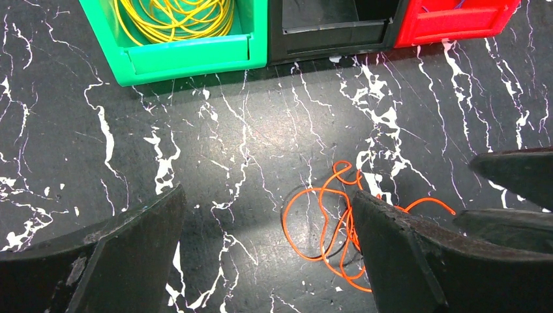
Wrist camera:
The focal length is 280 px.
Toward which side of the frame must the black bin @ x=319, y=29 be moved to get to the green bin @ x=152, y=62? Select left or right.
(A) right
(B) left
B
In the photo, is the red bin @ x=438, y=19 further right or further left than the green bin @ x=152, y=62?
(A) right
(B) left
A
